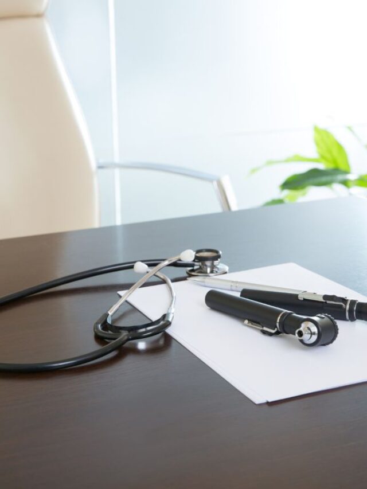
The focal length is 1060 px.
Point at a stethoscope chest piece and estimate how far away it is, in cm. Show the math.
Location: (207, 263)
Edge pixels: (187, 268), (226, 265)
Size in the image = sqrt((226 - 187)**2 + (268 - 265)**2) = 39 px
Actual size ~ 4.7 cm
Depth = focal length * actual size / size in the image = 1060 * 4.7 / 39 = 127.7 cm
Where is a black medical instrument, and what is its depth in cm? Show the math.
Location: (275, 319)
Edge pixels: (205, 298), (336, 336)
Size in the image = sqrt((336 - 205)**2 + (336 - 298)**2) = 136 px
Actual size ~ 14.2 cm
Depth = focal length * actual size / size in the image = 1060 * 14.2 / 136 = 110.7 cm
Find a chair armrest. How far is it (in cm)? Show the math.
Location: (214, 179)
Edge pixels: (98, 162), (233, 192)
Size in the image = sqrt((233 - 98)**2 + (192 - 162)**2) = 138 px
Actual size ~ 27.3 cm
Depth = focal length * actual size / size in the image = 1060 * 27.3 / 138 = 209.7 cm
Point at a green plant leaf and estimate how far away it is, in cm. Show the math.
Location: (285, 160)
Edge pixels: (250, 169), (319, 157)
Size in the image = sqrt((319 - 250)**2 + (169 - 157)**2) = 70 px
Actual size ~ 20.2 cm
Depth = focal length * actual size / size in the image = 1060 * 20.2 / 70 = 305.9 cm
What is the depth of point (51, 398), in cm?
101.0
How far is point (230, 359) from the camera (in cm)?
106.4
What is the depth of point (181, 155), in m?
3.453
